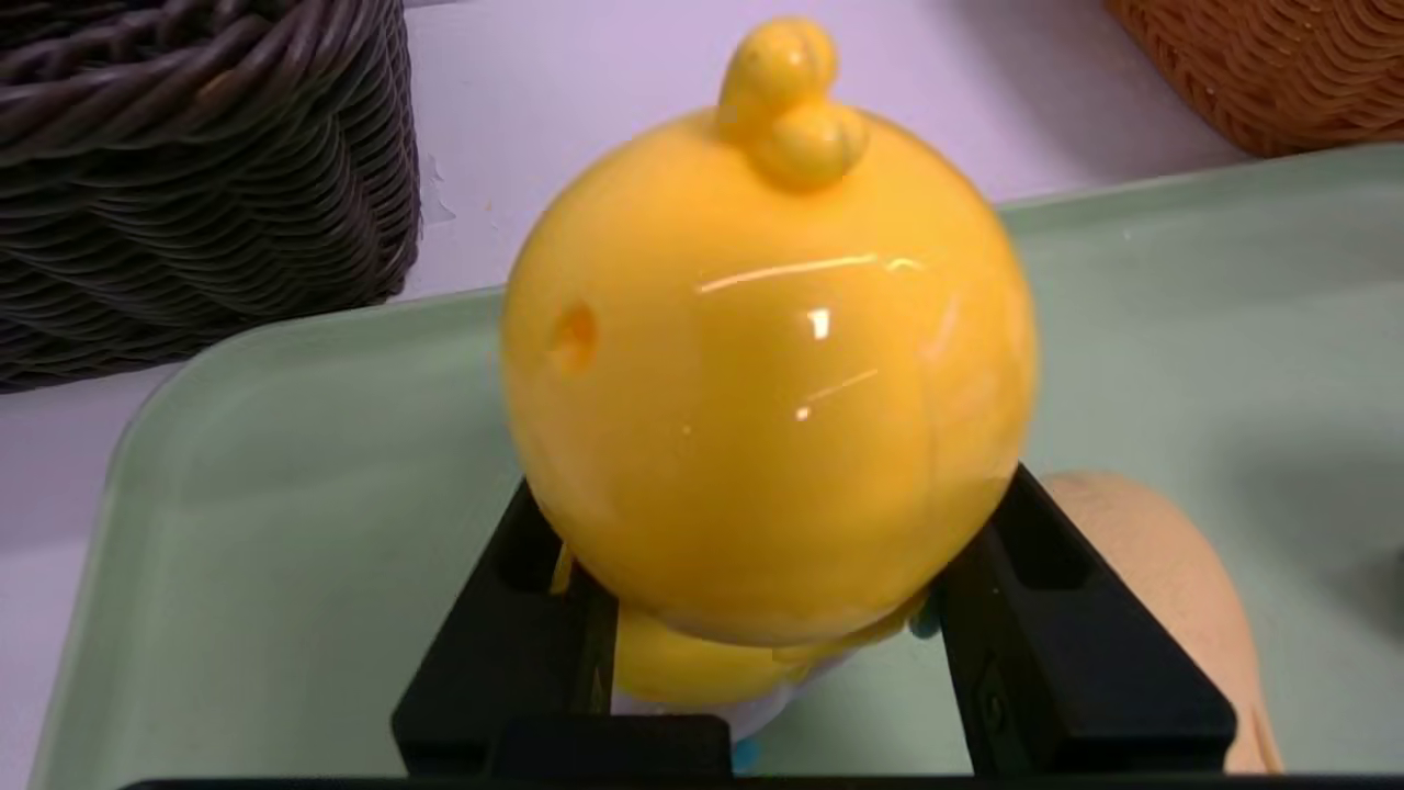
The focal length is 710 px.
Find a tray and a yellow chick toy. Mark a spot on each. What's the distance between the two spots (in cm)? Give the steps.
Tray: at (314, 470), depth ≈ 17.3 cm
Yellow chick toy: at (772, 358), depth ≈ 7.1 cm
Gap in the image plane ≈ 10.5 cm
Depth gap = 17.3 − 7.1 = 10.2 cm
Distance = √(gap in the image plane² + depth gap²) = √(10.5² + 10.2²) = 14.6 cm
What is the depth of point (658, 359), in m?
0.073
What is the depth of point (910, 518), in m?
0.079
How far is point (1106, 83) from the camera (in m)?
0.246
